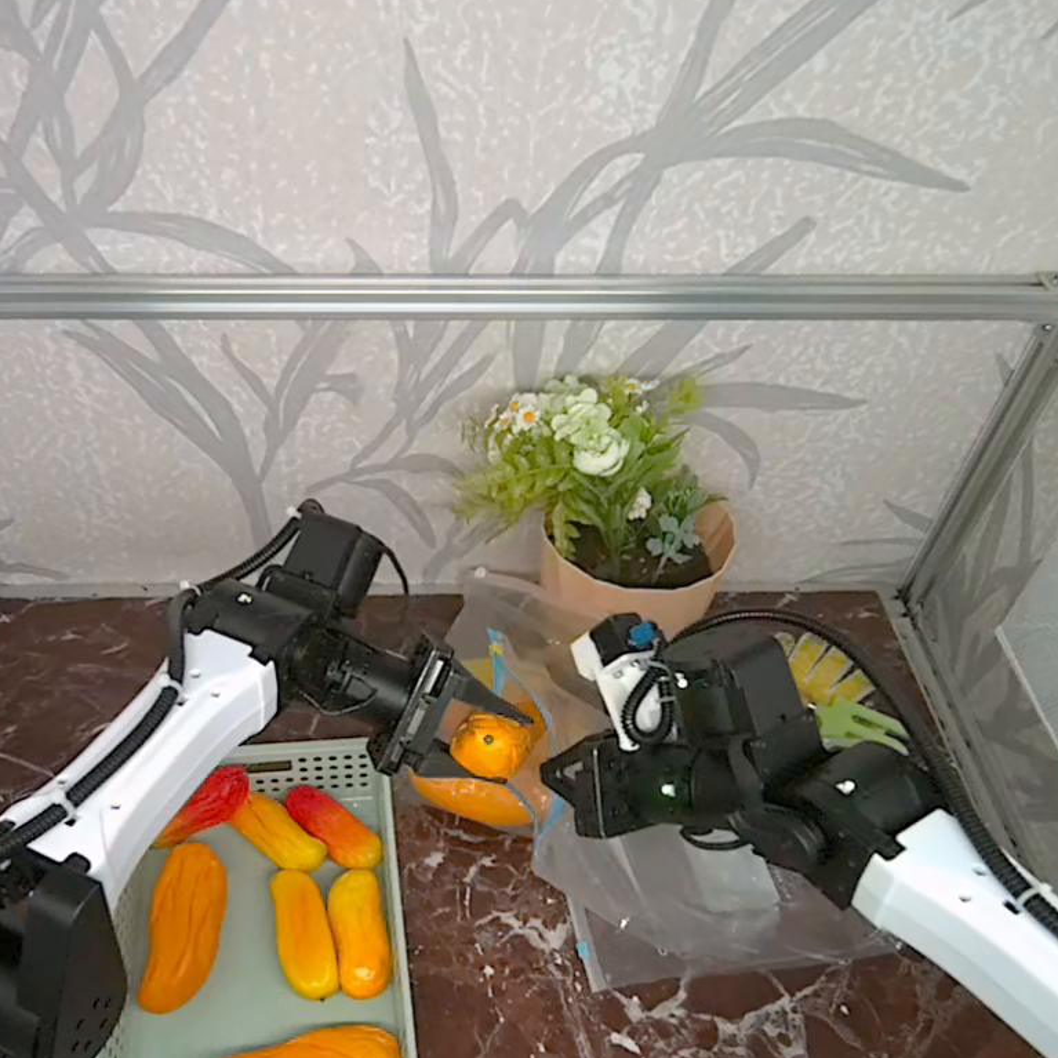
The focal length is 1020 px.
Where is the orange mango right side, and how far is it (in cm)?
(356, 908), 91.4 cm
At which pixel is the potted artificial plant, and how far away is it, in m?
(593, 461), 0.923 m
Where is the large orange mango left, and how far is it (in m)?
(188, 900), 0.905 m
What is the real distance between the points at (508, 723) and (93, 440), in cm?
62.8
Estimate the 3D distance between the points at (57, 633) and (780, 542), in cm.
87.5
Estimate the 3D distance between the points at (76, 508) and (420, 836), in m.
0.555
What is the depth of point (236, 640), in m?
0.615
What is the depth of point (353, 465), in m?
1.140
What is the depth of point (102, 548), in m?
1.221
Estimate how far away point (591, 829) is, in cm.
67.6
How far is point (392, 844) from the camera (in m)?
0.918
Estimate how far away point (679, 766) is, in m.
0.649
